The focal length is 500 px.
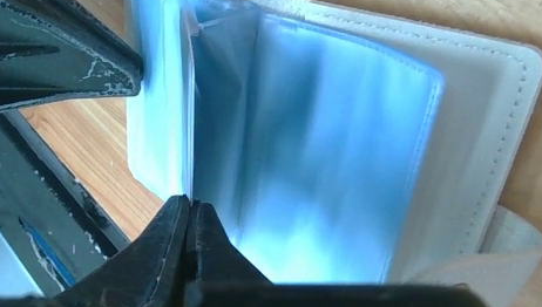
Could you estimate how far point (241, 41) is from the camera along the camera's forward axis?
0.163 metres

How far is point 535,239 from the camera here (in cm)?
13.2

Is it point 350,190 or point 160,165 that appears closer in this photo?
point 350,190

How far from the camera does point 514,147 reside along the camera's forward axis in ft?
0.417

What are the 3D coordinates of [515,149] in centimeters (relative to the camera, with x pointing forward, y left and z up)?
(12.7, -5.8, 0.1)

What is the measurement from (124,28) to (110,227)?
0.451 feet

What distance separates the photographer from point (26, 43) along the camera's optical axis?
0.179 m

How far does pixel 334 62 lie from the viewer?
147 millimetres

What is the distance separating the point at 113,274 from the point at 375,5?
99 mm

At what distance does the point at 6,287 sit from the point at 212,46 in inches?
17.43

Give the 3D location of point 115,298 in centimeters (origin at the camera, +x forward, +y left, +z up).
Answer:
(7.3, 2.3, -2.2)

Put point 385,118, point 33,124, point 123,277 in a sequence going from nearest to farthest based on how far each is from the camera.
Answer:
point 123,277 < point 385,118 < point 33,124

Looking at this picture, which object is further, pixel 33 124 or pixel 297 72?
pixel 33 124

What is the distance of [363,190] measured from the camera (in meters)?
0.154

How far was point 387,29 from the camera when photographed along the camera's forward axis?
13.7 cm

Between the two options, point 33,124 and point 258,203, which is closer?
point 258,203

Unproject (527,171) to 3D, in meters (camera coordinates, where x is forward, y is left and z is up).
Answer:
(0.129, -0.061, -0.004)

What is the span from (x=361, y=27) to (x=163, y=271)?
0.290ft

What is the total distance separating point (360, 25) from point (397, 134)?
31mm

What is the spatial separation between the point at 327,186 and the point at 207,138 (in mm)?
45

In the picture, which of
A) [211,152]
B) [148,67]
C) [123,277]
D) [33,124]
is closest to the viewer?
[123,277]

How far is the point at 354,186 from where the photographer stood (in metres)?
0.156

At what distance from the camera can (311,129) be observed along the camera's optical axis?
0.524ft
